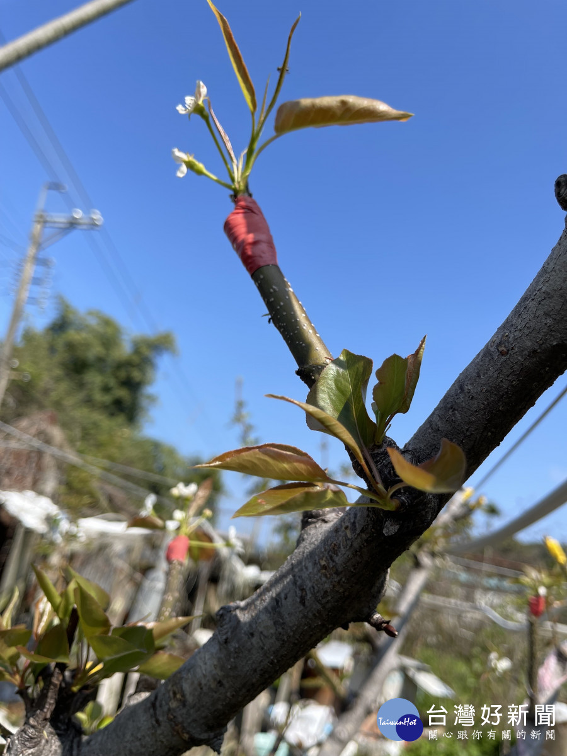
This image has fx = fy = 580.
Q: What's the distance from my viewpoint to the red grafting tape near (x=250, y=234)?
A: The red grafting tape near (x=250, y=234) lies at roughly 28.4 centimeters from the camera.
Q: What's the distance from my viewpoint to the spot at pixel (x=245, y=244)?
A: The spot at pixel (x=245, y=244) lies at roughly 28.4 centimeters from the camera.
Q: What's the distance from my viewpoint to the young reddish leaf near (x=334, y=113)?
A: The young reddish leaf near (x=334, y=113) lies at roughly 26.8 centimeters from the camera.
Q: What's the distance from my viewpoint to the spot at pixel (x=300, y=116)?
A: The spot at pixel (x=300, y=116) lies at roughly 26.9 centimeters from the camera.
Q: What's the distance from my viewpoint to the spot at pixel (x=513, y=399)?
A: The spot at pixel (x=513, y=399) lies at roughly 22.5 centimeters from the camera.
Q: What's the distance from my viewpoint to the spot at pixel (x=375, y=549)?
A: The spot at pixel (x=375, y=549) lies at roughly 23.8 centimeters from the camera.
